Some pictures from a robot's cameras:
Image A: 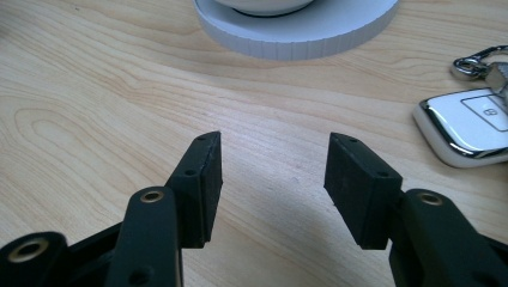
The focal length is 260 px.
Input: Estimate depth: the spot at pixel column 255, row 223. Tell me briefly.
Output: That's 13 cm.
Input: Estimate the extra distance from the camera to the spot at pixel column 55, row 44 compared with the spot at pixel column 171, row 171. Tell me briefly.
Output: 8 cm behind.
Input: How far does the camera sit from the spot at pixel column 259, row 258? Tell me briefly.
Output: Somewhere near 12 cm.
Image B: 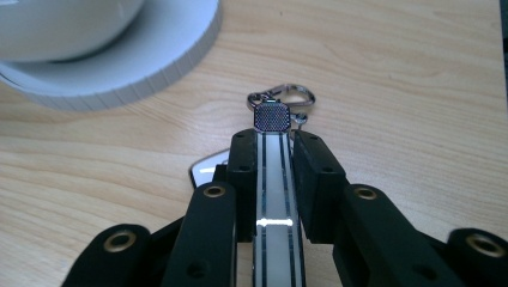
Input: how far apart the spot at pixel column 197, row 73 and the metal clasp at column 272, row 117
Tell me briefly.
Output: I'd say 8 cm.
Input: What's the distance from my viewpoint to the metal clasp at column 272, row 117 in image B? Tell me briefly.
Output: 13 cm or so.
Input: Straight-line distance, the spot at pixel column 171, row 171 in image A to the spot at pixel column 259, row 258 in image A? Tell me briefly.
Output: Roughly 7 cm.
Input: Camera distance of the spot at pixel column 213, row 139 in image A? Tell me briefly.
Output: It's 10 cm away.
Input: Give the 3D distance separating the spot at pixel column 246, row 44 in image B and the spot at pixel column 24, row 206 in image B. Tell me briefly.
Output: It's about 16 cm.
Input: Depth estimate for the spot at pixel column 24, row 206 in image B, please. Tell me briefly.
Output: 14 cm, roughly.
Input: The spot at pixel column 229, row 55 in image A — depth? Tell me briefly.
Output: Roughly 19 cm from the viewpoint.
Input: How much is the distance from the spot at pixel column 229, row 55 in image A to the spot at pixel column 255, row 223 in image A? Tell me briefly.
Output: Best guess: 12 cm.
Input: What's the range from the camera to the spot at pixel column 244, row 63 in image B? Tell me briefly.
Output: Estimated at 18 cm.
